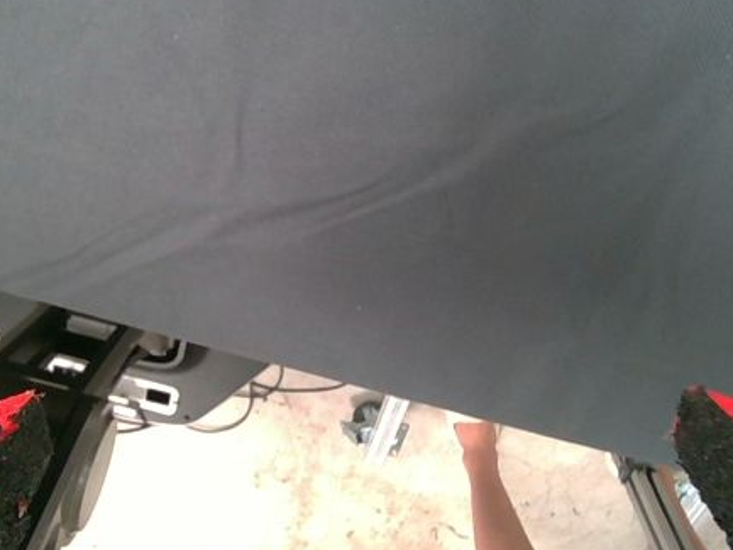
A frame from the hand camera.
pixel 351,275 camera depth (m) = 0.251
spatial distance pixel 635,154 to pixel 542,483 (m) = 1.512
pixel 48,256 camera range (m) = 0.245
